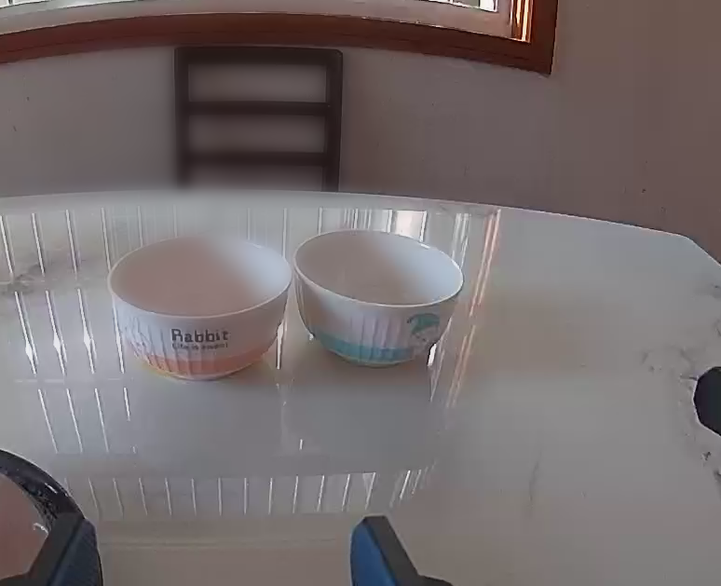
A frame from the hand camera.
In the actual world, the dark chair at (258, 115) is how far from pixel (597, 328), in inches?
34.9 in.

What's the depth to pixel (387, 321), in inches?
13.4 in.

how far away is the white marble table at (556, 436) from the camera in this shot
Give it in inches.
13.7 in.

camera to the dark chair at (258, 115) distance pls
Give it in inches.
45.6 in.

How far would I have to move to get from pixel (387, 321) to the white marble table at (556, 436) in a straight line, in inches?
5.3 in.

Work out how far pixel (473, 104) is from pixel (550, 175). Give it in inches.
11.0 in.

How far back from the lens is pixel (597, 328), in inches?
19.1 in.

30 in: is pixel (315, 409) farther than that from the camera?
No.

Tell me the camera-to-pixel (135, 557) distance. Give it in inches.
8.9 in.

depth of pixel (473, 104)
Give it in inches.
49.5 in.

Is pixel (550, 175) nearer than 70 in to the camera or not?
Yes.

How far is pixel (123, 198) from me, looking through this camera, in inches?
24.5 in.

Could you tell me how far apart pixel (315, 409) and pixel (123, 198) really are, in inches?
16.4 in.

